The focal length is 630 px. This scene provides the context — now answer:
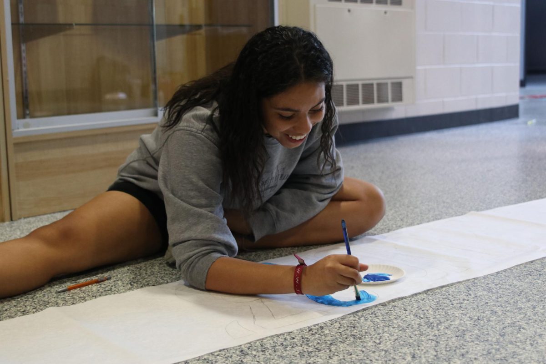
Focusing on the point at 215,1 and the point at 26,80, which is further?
the point at 215,1

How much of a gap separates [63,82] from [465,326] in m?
1.64

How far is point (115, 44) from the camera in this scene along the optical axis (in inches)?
89.6

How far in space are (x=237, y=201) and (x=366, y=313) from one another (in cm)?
40

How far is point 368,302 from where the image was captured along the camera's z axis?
111 centimetres

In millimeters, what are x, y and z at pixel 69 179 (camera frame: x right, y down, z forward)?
(-654, -7, 2037)

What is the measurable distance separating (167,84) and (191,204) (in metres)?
1.36

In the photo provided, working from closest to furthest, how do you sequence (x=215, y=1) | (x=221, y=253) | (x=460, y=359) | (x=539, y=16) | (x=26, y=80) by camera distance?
(x=460, y=359)
(x=221, y=253)
(x=26, y=80)
(x=215, y=1)
(x=539, y=16)

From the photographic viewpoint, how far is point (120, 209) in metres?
1.35

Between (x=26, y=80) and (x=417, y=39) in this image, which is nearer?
(x=26, y=80)

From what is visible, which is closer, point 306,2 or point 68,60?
point 68,60

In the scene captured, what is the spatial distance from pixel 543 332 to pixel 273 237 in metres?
0.70

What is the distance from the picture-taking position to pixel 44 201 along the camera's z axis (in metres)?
1.99

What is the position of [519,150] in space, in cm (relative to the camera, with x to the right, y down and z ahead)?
(118, -15, 303)

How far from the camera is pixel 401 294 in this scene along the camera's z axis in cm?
114

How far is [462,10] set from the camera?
4020mm

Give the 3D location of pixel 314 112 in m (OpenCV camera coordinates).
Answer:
(0.07, -0.12, 1.13)

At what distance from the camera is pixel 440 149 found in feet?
10.4

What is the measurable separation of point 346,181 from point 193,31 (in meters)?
1.19

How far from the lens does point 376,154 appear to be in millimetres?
3064

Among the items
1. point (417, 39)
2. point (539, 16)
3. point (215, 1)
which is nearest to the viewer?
point (215, 1)

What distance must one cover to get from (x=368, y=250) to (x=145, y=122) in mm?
1068

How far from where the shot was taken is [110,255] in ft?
4.54
